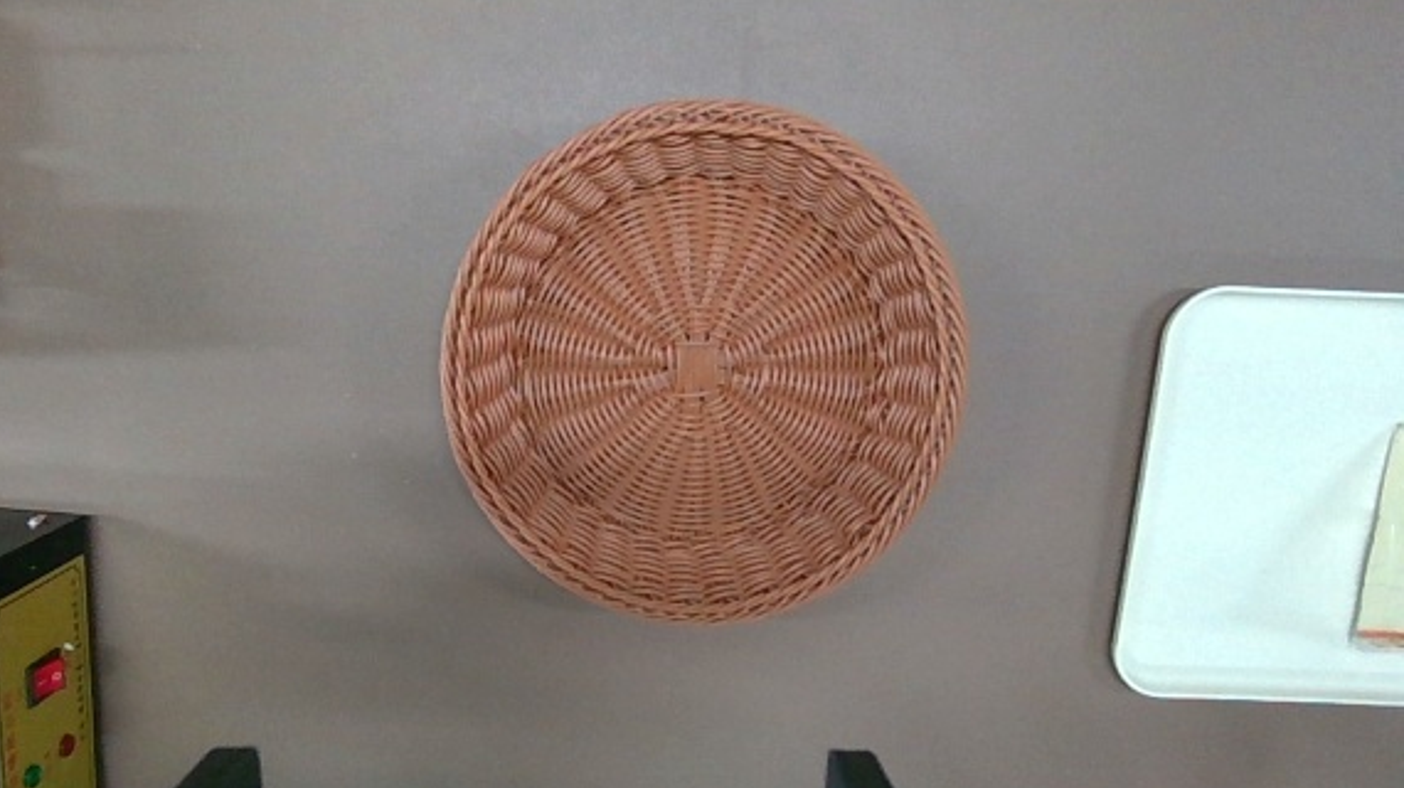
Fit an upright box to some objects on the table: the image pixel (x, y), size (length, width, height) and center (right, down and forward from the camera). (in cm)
- round brown wicker basket: [705, 360], [28.5, 28.3, 6.0], [-0.1, -1.3, 56.4] cm

